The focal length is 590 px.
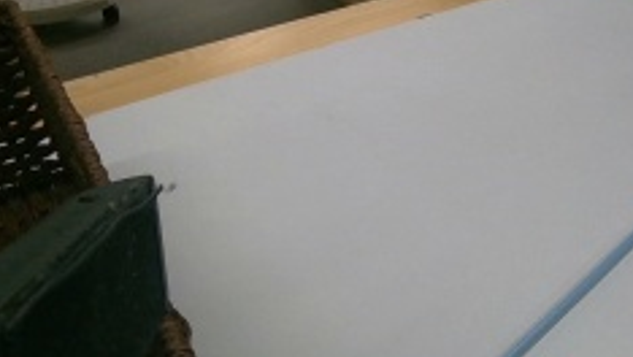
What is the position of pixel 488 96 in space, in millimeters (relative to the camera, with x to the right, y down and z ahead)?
(135, -65, 451)

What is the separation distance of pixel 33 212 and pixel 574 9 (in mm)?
509

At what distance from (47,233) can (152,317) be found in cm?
2.3

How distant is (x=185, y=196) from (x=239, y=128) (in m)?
0.07

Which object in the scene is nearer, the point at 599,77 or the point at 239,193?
the point at 239,193

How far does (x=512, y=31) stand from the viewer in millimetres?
533

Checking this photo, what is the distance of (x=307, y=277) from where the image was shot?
0.32 meters

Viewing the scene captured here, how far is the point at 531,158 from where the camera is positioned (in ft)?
1.29

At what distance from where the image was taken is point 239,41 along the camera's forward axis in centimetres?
56.8

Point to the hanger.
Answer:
(628, 247)

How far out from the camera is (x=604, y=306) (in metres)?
0.30

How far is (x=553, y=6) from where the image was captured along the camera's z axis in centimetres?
57.1

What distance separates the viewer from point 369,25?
58.3 centimetres

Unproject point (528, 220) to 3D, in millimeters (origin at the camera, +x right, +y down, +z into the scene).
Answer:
(130, 26, 348)

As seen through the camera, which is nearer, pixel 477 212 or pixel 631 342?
pixel 631 342

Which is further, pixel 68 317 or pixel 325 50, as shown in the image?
pixel 325 50

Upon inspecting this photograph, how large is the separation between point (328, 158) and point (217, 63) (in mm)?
190

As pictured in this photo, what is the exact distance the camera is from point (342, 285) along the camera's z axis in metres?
0.32
